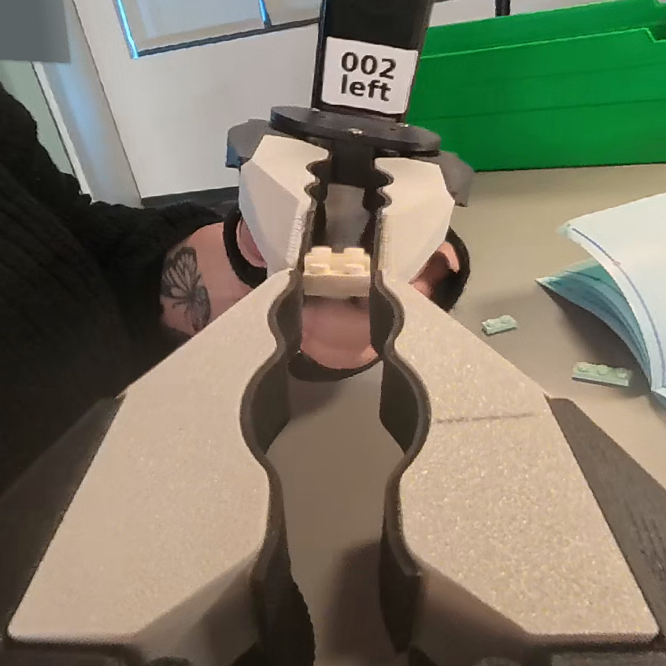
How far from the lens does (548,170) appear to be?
533mm

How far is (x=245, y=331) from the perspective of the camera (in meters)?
0.11

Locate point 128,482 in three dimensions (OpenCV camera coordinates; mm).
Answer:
(-26, 19, 82)

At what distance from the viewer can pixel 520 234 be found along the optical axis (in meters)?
0.43

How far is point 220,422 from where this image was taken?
91 millimetres

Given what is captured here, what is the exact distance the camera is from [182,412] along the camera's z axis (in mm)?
93

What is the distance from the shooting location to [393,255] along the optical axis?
166 mm

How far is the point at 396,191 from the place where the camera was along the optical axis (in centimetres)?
19.7

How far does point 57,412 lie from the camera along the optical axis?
10.75 inches

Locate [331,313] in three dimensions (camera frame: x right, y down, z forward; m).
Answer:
(-0.001, -0.007, 0.240)

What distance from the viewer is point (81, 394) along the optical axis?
0.29 m
